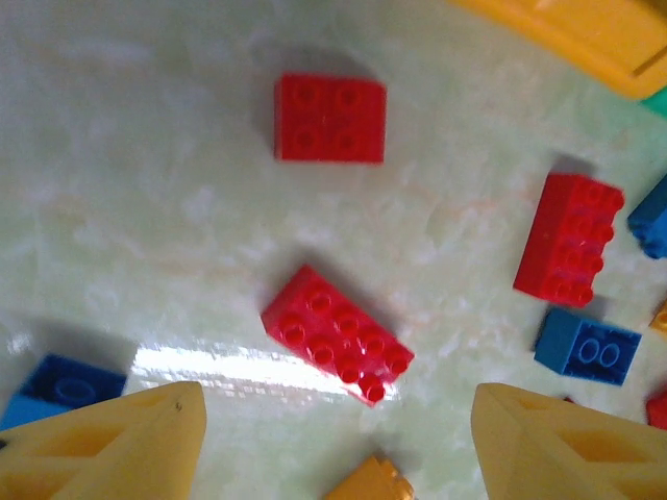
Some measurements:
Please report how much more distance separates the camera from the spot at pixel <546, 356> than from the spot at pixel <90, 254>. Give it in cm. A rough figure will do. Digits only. 6
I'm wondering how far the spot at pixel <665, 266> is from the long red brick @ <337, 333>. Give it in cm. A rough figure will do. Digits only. 22
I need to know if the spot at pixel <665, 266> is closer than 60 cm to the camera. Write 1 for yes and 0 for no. 1
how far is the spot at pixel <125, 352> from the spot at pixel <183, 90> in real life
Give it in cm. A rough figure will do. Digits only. 11
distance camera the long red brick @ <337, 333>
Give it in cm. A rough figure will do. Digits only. 17
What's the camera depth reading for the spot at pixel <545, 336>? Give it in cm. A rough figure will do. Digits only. 22
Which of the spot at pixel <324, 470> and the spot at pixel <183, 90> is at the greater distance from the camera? spot at pixel <324, 470>
